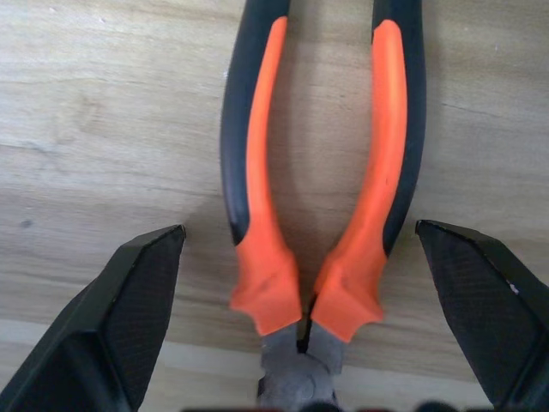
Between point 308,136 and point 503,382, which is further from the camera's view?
point 308,136

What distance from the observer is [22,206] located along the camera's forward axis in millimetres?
104

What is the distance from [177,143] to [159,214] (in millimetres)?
22

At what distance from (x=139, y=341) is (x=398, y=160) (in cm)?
7.4

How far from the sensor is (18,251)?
0.106 metres

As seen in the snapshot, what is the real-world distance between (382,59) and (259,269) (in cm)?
6.2

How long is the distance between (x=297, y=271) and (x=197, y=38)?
0.073 m

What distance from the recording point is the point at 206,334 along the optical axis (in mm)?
106

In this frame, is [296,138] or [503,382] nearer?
[503,382]

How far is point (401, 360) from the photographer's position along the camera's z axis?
10.8 cm

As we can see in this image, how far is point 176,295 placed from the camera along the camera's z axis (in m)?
0.106

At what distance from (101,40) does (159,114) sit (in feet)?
0.090

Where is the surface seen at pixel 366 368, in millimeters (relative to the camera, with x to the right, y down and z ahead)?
(31, 52, 108)

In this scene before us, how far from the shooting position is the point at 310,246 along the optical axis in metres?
0.101

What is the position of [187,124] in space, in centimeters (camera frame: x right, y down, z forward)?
(-2.5, -2.5, 10.1)

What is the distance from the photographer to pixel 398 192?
0.087 metres

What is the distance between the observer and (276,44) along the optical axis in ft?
0.276

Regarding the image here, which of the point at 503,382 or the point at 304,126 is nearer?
the point at 503,382

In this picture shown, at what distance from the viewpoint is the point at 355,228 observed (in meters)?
0.089

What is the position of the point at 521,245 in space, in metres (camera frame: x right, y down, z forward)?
(0.078, 0.012, 0.103)
